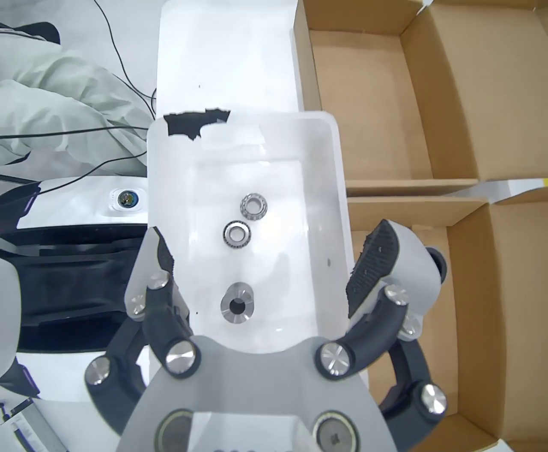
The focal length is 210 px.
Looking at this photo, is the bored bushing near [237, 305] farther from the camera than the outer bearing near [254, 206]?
No
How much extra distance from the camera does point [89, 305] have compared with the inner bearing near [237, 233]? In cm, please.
24.2
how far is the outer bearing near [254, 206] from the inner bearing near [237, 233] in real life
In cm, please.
4.5
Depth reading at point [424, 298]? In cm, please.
7.6
